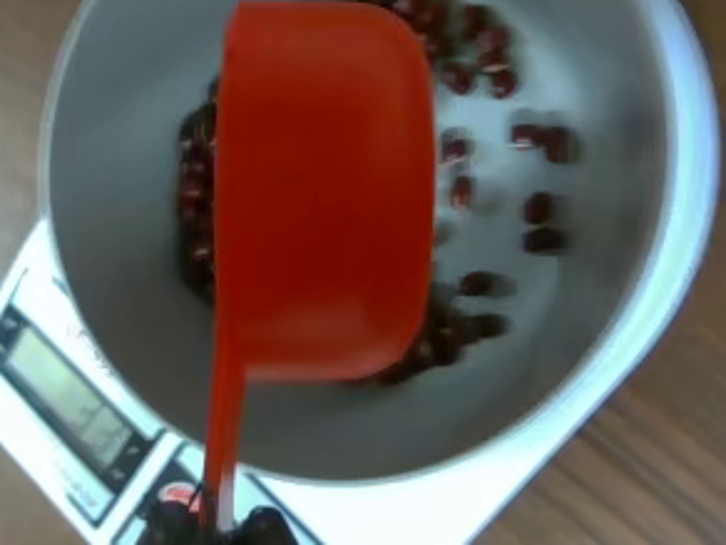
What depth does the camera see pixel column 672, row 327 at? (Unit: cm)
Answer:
21.4 cm
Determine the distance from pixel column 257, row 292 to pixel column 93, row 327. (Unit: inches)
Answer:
3.2 in
